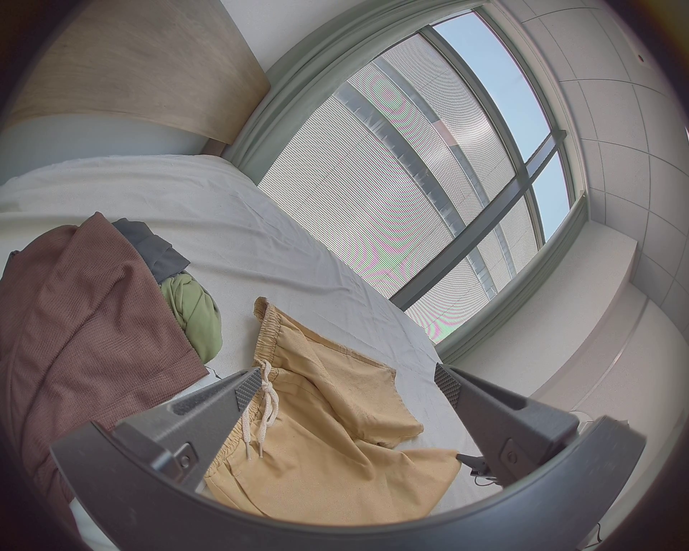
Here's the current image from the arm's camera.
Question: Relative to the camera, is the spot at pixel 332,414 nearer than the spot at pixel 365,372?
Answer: Yes.

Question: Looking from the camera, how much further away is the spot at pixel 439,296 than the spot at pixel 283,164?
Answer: 50.1 centimeters.

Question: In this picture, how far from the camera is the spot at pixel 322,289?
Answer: 61.9 centimeters.

